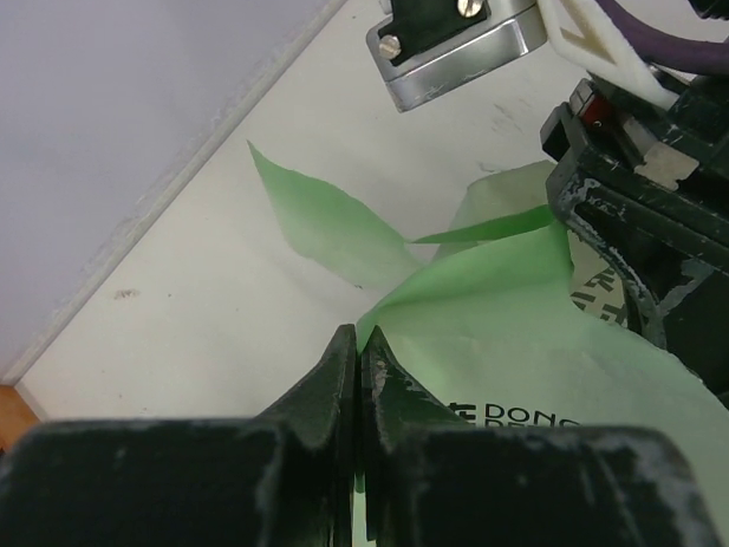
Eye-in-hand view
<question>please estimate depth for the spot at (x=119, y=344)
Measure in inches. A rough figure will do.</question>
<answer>19</answer>
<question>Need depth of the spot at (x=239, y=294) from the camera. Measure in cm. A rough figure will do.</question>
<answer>45</answer>
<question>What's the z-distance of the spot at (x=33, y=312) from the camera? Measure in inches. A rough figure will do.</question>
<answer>18</answer>
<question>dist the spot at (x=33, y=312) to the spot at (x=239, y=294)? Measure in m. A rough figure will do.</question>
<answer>0.22</answer>
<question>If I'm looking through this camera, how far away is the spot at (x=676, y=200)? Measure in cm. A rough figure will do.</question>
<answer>9</answer>
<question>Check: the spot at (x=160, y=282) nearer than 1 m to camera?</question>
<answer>yep</answer>
